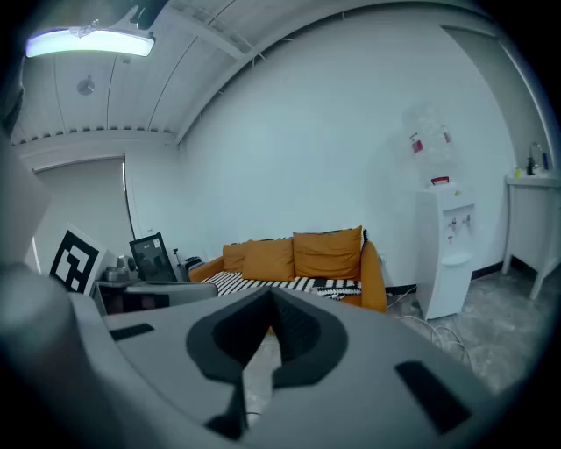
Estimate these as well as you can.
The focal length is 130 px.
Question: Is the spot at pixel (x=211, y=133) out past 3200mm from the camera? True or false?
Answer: false

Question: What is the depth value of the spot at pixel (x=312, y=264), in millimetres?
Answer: 950mm

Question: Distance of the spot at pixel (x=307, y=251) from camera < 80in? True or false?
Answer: true

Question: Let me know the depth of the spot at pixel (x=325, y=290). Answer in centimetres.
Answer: 74.5cm

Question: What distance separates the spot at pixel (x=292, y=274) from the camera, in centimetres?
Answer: 100.5cm

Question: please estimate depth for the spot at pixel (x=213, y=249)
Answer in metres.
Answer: 1.955m

